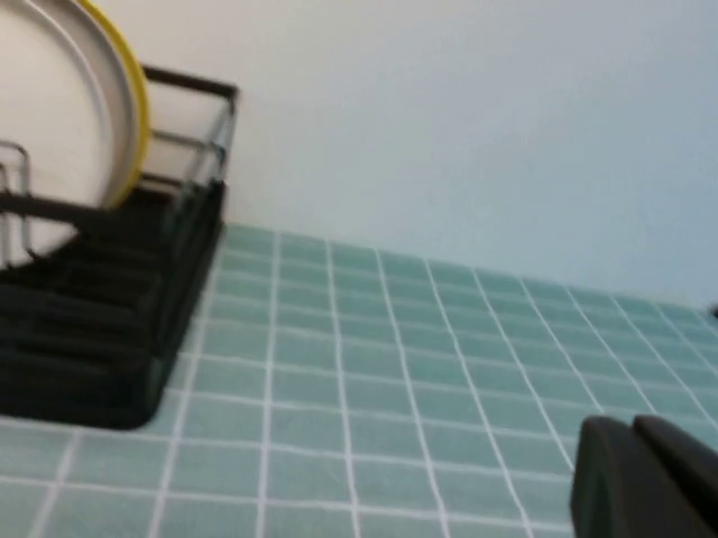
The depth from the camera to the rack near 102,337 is 16 inches.
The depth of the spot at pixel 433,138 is 24 inches.
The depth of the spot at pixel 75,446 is 14 inches.
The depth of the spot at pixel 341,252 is 26 inches.
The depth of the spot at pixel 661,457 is 4 inches.
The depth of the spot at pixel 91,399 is 15 inches.
